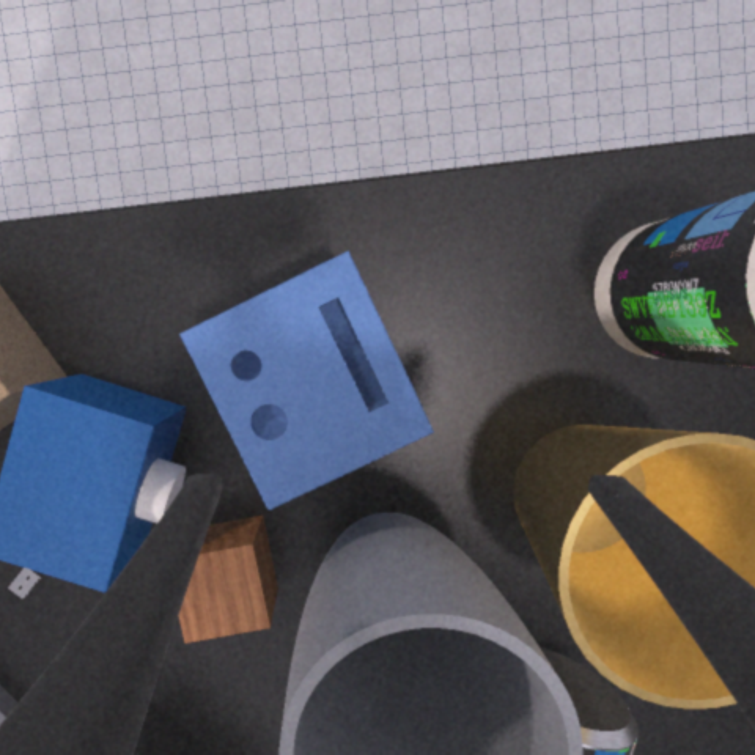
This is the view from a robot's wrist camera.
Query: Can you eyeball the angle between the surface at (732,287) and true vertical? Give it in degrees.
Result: 0 degrees
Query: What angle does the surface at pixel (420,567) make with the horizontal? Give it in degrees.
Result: 88 degrees
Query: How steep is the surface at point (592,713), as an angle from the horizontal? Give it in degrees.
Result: 90 degrees
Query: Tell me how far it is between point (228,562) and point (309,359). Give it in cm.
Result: 10cm
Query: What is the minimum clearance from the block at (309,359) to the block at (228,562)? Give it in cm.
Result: 3cm
